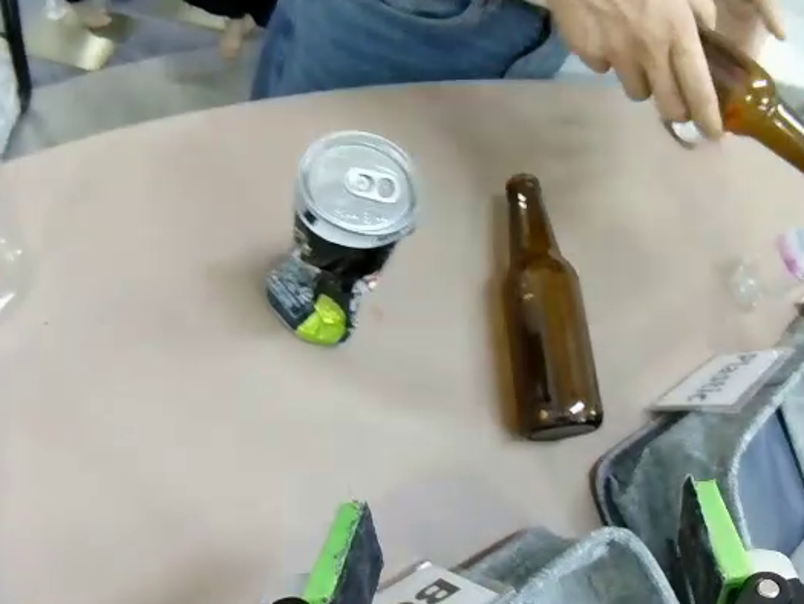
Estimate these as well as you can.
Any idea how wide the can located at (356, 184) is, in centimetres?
Roughly 4.4 centimetres.
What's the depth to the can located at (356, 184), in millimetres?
Roughly 224 millimetres from the viewpoint.
